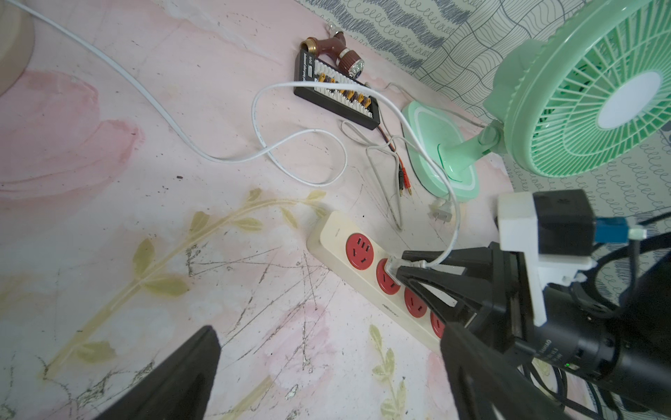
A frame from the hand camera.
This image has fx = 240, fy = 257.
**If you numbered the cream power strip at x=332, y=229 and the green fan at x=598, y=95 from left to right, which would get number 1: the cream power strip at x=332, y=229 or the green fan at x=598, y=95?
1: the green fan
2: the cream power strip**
2

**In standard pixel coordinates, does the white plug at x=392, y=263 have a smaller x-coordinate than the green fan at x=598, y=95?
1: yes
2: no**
1

